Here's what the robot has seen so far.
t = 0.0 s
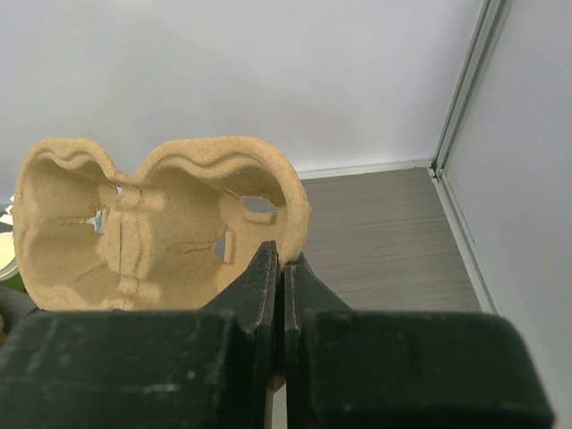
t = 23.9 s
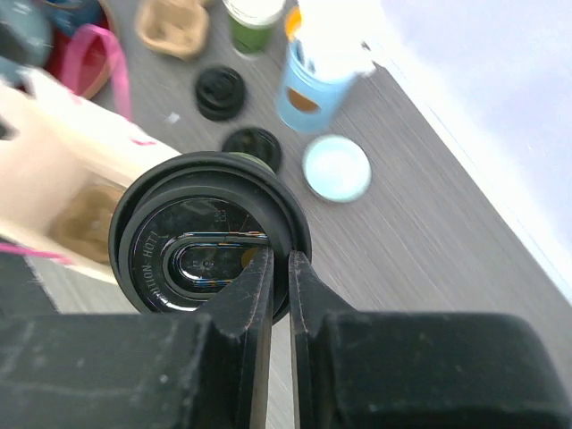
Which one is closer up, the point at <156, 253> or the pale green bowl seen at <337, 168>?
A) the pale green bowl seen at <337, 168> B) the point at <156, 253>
B
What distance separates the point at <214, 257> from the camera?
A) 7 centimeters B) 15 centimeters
B
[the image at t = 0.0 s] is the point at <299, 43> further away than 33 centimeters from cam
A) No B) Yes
B
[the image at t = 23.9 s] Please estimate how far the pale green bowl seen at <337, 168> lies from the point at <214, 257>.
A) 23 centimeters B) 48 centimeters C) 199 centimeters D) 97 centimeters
B
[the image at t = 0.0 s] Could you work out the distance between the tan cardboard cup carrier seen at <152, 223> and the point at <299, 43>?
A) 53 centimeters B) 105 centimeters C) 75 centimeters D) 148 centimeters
A
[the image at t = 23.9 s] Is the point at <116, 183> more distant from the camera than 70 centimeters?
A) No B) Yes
A
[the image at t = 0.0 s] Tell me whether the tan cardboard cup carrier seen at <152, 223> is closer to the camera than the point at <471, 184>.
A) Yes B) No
A
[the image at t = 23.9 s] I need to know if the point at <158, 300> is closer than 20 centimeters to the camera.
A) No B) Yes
B
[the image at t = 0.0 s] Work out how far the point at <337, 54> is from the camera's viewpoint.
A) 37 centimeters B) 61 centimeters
B
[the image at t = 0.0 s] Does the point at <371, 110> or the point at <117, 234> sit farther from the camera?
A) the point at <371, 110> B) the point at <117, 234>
A
